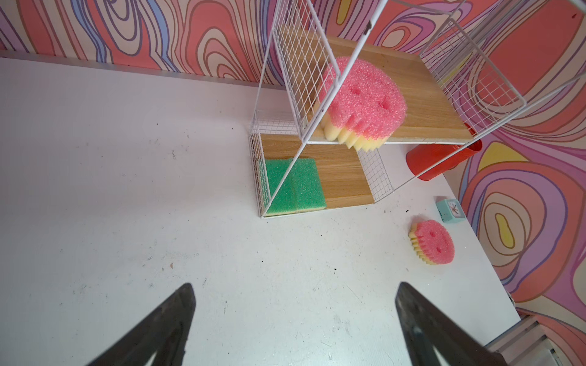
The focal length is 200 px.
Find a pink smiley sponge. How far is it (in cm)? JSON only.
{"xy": [430, 237], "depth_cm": 49.6}
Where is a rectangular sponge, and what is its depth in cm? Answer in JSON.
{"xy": [300, 196], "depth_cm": 43.1}
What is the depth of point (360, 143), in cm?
22.1
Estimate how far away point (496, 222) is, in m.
0.61
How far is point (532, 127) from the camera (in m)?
0.53
